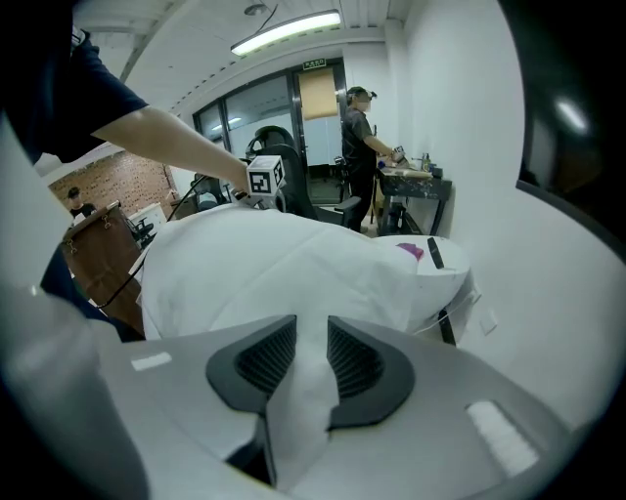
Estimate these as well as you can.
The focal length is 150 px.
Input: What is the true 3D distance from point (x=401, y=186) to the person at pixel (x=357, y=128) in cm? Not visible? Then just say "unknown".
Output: 57 cm
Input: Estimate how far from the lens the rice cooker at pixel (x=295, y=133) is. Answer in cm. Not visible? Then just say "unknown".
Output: unknown
